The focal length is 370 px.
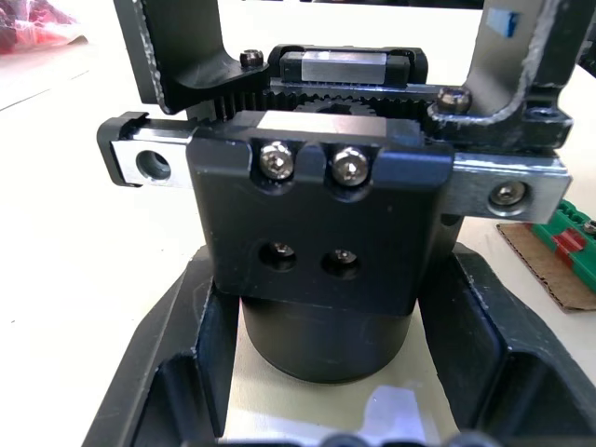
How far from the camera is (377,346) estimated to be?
8.1cm

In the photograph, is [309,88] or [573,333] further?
[573,333]

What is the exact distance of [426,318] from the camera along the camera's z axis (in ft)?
0.274

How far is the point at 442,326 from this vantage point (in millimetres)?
74

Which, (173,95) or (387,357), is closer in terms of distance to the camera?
(173,95)

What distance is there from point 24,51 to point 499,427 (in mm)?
426

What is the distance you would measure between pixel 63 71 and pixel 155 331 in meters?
0.313

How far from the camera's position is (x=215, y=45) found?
72 millimetres

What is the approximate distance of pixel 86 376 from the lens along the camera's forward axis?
9.4 centimetres

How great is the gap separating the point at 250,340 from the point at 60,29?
14.68 inches

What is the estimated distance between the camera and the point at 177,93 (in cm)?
6.2

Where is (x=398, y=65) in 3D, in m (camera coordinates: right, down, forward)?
(0.020, -0.031, 0.072)

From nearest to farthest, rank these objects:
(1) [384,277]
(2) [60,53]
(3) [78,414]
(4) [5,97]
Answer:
(1) [384,277], (3) [78,414], (4) [5,97], (2) [60,53]

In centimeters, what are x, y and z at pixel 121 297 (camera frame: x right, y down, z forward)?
(-5.5, 2.3, 11.4)

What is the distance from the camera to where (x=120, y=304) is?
0.112 m

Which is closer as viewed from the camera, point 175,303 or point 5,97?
point 175,303

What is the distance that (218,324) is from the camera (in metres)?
0.068

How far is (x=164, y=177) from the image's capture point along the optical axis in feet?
0.210

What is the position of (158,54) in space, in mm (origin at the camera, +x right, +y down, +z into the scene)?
(-24, -29, 62)

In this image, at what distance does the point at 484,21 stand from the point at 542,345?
56 millimetres

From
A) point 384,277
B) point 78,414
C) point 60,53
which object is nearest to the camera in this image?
point 384,277

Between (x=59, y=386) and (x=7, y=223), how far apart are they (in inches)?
3.38
